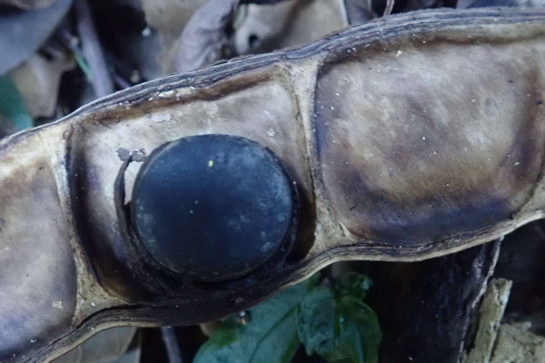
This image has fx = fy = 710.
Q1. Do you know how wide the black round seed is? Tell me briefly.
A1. 2.4 centimeters wide.

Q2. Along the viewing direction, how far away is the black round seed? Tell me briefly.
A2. 10.6 centimeters, roughly.

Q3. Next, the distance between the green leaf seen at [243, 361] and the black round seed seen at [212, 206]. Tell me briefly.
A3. About 4.4 centimeters.

